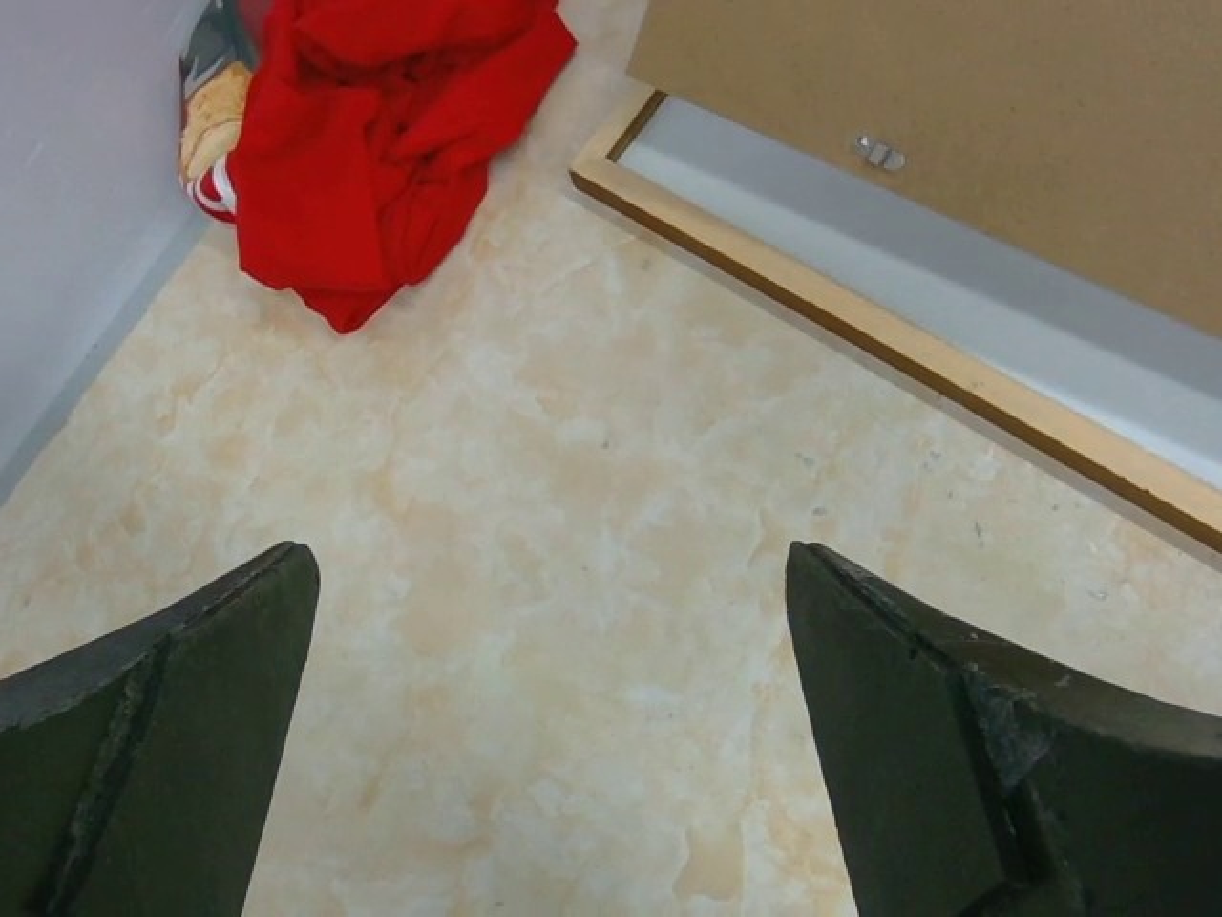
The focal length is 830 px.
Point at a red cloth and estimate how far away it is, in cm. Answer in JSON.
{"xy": [396, 90], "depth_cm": 46.6}
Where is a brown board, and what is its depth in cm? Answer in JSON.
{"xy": [1116, 128], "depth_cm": 28.8}
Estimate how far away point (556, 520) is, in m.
0.420
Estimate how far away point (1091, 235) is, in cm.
31.4
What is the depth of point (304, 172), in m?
0.426
